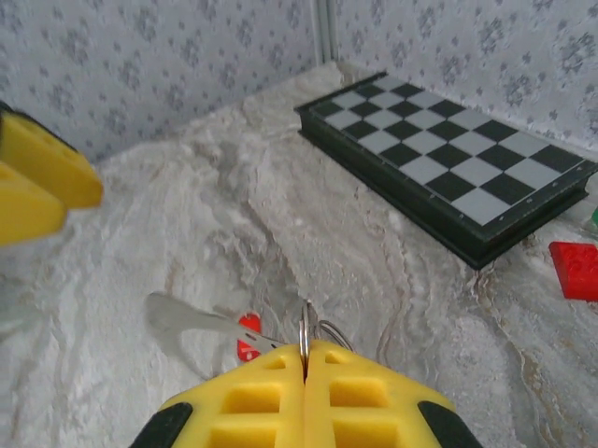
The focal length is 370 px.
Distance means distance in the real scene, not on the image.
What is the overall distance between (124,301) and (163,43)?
1.539 ft

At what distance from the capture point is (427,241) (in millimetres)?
398

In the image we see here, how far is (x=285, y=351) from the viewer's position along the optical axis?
85 mm

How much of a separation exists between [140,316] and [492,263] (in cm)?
36.6

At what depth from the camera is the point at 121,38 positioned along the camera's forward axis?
59.2cm

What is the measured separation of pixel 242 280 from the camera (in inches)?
15.61

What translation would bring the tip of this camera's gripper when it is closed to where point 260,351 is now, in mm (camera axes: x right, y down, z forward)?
(-37, 78, 233)

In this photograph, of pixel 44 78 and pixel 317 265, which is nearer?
pixel 317 265

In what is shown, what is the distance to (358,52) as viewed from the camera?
0.764 meters

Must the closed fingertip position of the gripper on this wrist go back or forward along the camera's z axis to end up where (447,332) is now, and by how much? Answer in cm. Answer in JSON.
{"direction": "forward", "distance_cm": 22.9}

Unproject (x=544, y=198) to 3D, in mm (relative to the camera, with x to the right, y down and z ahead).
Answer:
(244, -26, 362)

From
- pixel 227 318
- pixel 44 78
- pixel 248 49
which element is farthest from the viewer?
pixel 248 49

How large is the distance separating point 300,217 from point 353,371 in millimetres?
381

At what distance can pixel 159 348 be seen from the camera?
1.153 ft

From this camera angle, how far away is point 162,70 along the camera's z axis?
2.146ft

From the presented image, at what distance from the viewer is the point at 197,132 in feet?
2.115

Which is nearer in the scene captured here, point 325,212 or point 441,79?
point 325,212

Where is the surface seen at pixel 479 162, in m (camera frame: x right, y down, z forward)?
(0.205, -0.071, 0.415)

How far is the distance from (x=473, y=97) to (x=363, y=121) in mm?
218

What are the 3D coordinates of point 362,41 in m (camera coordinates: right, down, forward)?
(0.126, -0.372, 0.737)

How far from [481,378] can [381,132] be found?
31.9cm

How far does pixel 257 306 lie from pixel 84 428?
0.178m

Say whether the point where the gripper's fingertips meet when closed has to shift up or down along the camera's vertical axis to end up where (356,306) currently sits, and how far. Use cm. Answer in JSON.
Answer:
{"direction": "down", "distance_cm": 4.4}

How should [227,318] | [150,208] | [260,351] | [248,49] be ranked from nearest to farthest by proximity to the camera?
1. [260,351]
2. [227,318]
3. [150,208]
4. [248,49]

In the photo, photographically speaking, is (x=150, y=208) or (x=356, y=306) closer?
(x=356, y=306)

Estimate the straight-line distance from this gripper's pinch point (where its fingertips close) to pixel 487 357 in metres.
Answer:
0.271

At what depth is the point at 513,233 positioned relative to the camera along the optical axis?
363 mm
